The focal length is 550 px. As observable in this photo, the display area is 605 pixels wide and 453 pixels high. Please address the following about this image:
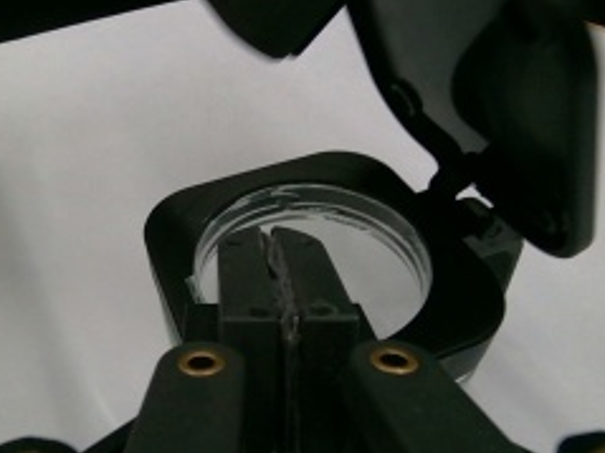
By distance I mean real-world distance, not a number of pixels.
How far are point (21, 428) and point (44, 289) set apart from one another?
65mm

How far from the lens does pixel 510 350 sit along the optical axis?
21.8 centimetres

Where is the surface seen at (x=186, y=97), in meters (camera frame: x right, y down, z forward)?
(-0.074, -0.081, 0.341)

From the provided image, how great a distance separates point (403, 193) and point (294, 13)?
59mm

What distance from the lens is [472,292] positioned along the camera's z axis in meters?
0.133

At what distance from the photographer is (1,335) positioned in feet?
0.679

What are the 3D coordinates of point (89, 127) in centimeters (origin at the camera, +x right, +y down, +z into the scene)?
(-12.6, -5.9, 31.3)

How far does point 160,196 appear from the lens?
274mm

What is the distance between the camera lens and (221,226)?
0.147 m

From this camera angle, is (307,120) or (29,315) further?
(307,120)

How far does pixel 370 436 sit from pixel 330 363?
15mm

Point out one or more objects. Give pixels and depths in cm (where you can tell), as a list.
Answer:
- black square collar (191, 229): 13.5 cm
- lid (505, 84)

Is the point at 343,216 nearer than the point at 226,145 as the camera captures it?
Yes

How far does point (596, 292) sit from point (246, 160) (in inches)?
6.69

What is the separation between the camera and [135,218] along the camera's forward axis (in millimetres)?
261

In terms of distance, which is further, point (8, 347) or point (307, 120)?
point (307, 120)

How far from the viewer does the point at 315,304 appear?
0.079 m

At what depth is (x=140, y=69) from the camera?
14.31 inches
